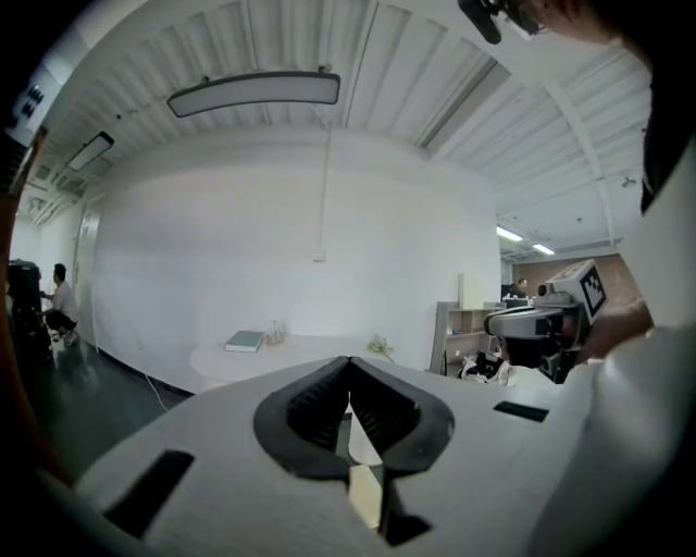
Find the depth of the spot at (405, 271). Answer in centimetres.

128.4 centimetres

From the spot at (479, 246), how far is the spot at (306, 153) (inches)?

75.9 inches

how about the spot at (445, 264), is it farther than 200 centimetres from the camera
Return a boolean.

false

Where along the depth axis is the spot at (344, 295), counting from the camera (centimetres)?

118.6 centimetres

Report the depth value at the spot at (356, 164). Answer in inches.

49.7 inches

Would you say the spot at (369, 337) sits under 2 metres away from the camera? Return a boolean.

true

